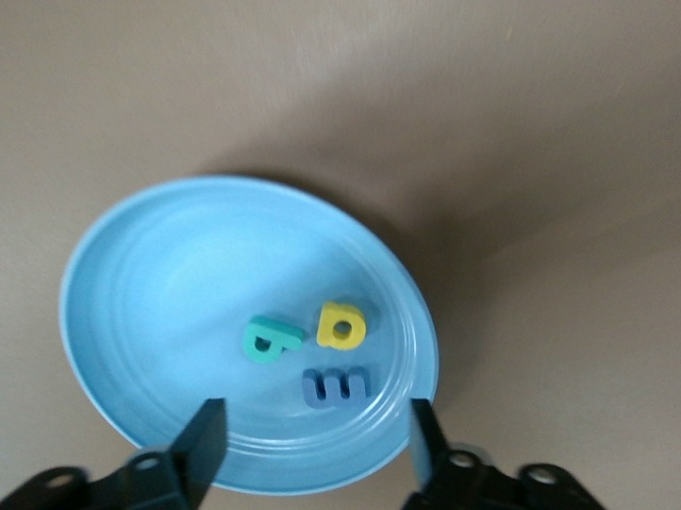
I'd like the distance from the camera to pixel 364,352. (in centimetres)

around 22.5 centimetres

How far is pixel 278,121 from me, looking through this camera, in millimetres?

around 188 millimetres

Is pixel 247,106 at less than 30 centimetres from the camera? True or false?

true

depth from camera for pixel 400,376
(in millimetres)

around 222 millimetres

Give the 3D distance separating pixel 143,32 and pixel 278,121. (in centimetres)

around 6.9 centimetres

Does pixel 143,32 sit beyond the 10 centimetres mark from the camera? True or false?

true

